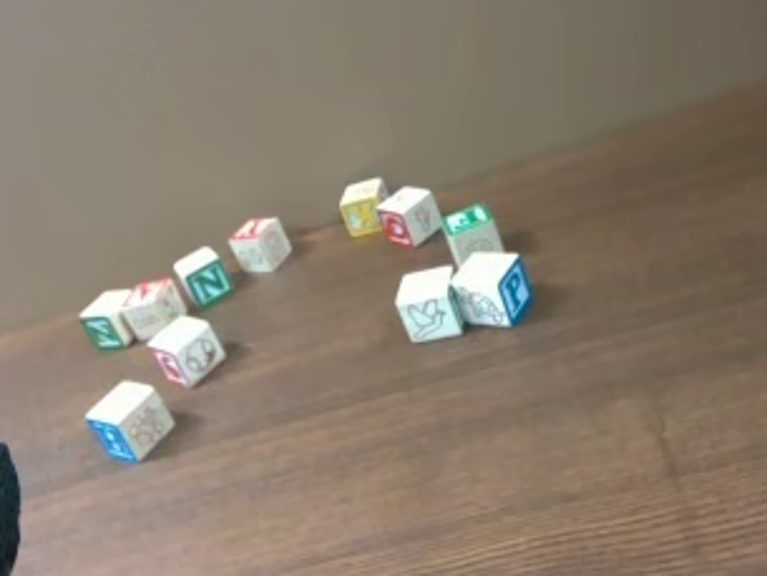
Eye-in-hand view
Counting pixel rows from the top of the image, which of the airplane cube at pixel [489, 280] or the white cube at pixel [132, 423] has the higher row index?
the white cube

Which edge should a side-to-side scan start from, right or left, if the airplane cube at pixel [489, 280] is meant to come ahead of the white cube at pixel [132, 423]?
right

If the white cube at pixel [132, 423] were shoved to the left across the picture, would it head toward the middle or the edge?
the edge

